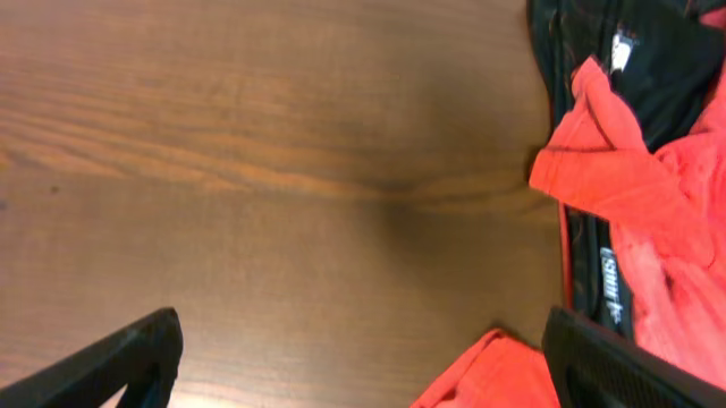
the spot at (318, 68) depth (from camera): 35.6 cm
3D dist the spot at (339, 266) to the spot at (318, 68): 19.1 cm
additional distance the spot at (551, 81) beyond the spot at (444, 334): 7.0 cm
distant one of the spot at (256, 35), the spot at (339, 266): The spot at (256, 35)
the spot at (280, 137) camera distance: 33.3 cm
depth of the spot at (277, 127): 33.5 cm
